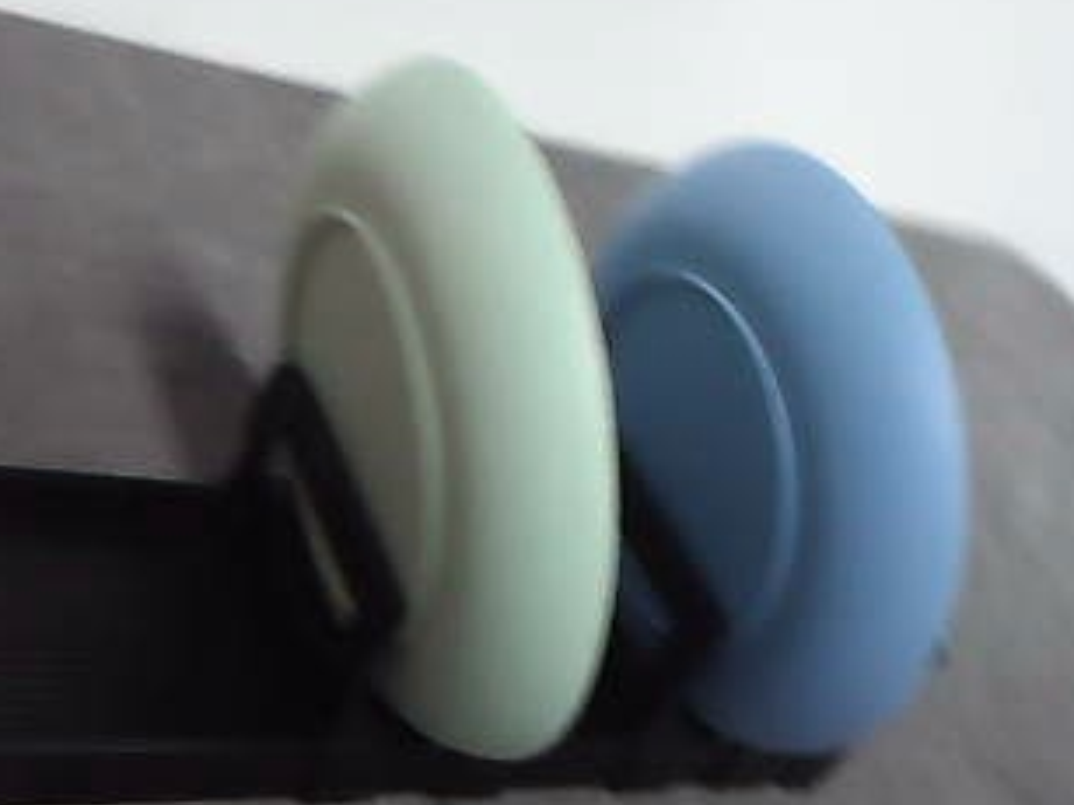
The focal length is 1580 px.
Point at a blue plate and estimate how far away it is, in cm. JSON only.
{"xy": [785, 393], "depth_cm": 44.5}
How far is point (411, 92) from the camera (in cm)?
40.2
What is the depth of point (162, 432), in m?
0.563
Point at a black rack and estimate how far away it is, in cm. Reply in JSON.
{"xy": [117, 638], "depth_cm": 47.0}
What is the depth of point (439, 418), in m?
0.380
